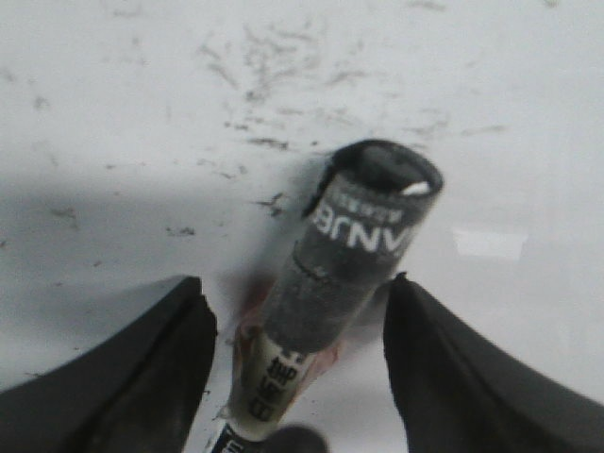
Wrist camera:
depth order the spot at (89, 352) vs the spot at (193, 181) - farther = spot at (193, 181)
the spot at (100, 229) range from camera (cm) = 12
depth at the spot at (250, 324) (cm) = 11
